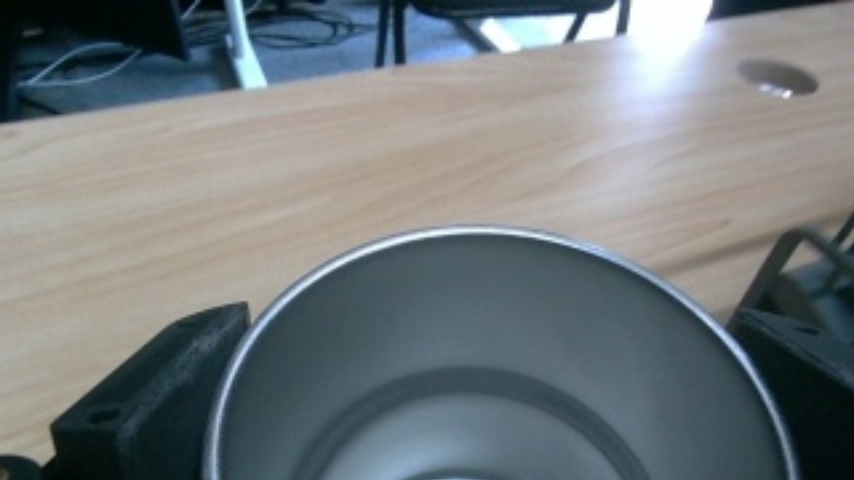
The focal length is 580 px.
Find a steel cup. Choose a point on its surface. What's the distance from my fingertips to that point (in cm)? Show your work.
Where the fingertips would meet: at (481, 358), depth: about 11.4 cm
Steel cup: at (455, 401), depth: about 11.1 cm
Forward = object depth - fingertip depth = 11.1 - 11.4 = -0.3 cm
Right of the fingertips: about -0.5 cm
Down from the fingertips: about 0.8 cm
Distance = sqrt(forward^2 + right^2 + down^2) = sqrt((-0.3)^2 + (-0.5)^2 + 0.8^2) = 1.0 cm
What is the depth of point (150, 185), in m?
0.26
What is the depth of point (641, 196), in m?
0.27
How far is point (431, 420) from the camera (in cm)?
11.3
